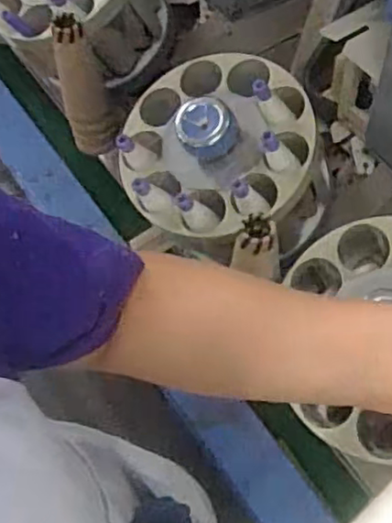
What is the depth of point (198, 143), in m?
0.754
